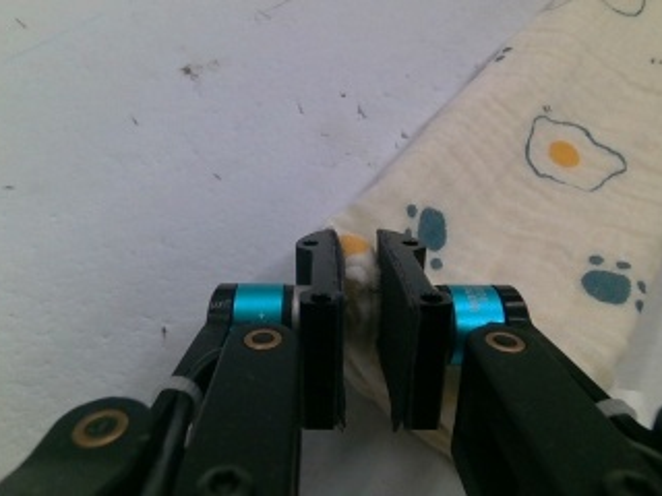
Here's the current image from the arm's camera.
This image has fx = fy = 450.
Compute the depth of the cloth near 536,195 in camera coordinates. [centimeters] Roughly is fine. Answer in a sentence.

From where the picture was taken, the cloth near 536,195 is about 13 cm away.

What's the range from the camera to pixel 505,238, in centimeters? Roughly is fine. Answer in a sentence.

Pixel 505,238 appears at a camera distance of 12 cm.

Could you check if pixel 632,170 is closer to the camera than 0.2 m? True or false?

true

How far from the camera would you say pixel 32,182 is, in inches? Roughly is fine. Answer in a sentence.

Pixel 32,182 appears at a camera distance of 5 in.

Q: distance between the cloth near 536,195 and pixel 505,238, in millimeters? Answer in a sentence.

The segment joining the cloth near 536,195 and pixel 505,238 has a length of 22 mm.

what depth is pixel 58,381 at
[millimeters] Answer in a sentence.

Measured from the camera, pixel 58,381 is 94 mm away.

